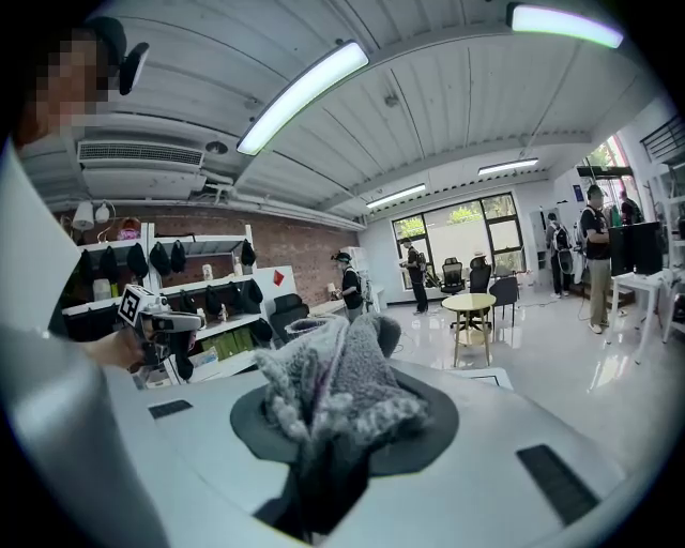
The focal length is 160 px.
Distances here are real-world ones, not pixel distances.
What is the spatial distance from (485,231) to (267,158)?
16.962 ft

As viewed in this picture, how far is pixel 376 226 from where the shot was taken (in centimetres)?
502.0

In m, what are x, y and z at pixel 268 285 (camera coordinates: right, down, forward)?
(-0.935, 0.109, 1.835)

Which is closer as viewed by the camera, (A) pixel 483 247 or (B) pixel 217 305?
(B) pixel 217 305

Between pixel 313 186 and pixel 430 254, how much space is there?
12.042ft

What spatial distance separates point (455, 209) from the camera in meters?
3.91

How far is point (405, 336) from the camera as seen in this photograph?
272.3 cm

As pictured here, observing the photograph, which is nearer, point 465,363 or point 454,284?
point 465,363

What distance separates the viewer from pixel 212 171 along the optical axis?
1570 millimetres

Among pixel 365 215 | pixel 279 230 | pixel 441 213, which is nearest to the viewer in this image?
pixel 279 230

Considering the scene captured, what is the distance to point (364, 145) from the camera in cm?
188.6

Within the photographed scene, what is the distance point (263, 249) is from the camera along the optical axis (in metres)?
2.53

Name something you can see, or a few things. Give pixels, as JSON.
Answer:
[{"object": "grey fleecy cloth", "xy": [340, 386]}]

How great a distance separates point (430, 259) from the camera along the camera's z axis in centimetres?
447.2

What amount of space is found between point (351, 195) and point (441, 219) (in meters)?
2.90

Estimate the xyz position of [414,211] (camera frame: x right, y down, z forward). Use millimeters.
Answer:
(2043, -1936, 4461)

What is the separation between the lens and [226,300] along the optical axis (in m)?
1.45

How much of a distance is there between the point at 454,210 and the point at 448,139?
2625 millimetres
